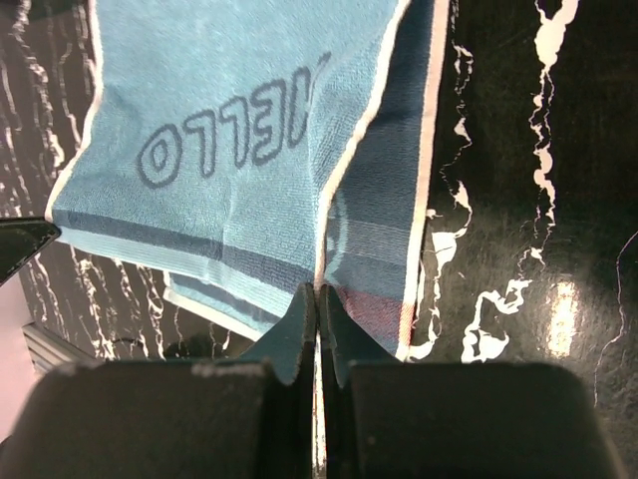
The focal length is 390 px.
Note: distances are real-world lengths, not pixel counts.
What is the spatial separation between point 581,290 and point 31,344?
2.762 feet

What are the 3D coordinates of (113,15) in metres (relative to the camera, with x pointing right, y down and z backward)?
(-0.150, -0.163, -0.275)

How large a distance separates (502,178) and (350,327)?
13.2 centimetres

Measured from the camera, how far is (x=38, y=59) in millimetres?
403

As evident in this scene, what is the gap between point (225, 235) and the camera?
0.704ft

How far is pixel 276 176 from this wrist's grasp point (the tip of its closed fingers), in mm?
78

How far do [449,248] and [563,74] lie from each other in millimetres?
96

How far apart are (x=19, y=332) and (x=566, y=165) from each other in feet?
2.833

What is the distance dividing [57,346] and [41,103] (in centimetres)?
39.1

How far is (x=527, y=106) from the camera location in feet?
0.575

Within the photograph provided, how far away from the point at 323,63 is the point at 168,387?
0.183m

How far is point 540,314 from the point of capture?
0.197 meters

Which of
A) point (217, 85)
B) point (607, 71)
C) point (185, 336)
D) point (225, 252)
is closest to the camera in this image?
point (607, 71)

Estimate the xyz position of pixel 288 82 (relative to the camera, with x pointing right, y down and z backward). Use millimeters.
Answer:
(-18, -84, -202)

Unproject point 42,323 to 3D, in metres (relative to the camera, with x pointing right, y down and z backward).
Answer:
(-0.460, 0.131, -0.632)

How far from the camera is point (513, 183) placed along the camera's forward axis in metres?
0.188

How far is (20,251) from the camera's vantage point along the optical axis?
253mm

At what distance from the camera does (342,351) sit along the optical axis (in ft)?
0.274

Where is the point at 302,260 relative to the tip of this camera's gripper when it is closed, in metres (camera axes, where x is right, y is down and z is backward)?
(-0.007, -0.012, -0.014)

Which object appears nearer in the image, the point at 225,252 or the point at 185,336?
the point at 225,252

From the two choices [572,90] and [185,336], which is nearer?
[572,90]

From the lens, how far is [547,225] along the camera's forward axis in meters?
0.184

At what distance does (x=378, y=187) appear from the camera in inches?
8.93

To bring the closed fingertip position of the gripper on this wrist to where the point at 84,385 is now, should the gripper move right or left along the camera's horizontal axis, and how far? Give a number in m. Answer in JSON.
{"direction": "left", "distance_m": 0.019}

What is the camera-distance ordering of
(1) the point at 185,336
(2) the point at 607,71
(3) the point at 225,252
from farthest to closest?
(1) the point at 185,336
(3) the point at 225,252
(2) the point at 607,71

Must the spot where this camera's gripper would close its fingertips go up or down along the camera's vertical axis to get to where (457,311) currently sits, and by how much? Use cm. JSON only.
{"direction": "down", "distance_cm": 1.9}
